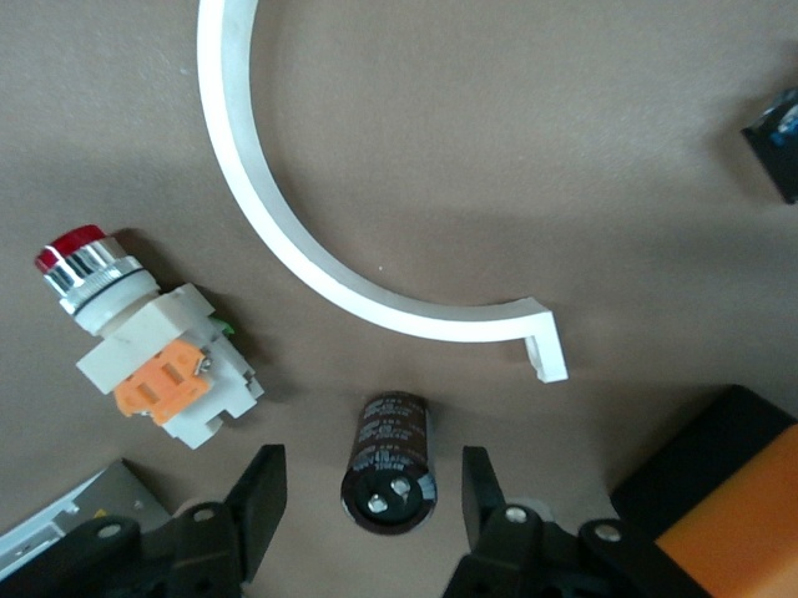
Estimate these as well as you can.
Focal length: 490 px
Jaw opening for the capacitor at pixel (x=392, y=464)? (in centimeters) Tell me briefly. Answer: To grasp the capacitor at pixel (x=392, y=464), the gripper must open about 2.5cm.
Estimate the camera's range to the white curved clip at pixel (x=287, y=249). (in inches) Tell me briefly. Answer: From the lens, the white curved clip at pixel (x=287, y=249) is about 5.9in away.
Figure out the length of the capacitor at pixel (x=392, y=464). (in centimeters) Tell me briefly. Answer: Tip to tip, the capacitor at pixel (x=392, y=464) measures about 5.1cm.
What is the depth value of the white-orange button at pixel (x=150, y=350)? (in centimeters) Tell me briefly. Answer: Relative to the camera, the white-orange button at pixel (x=150, y=350) sits at a depth of 15.4cm.
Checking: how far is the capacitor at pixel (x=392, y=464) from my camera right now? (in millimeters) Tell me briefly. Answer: Looking through the camera, the capacitor at pixel (x=392, y=464) is about 145mm away.
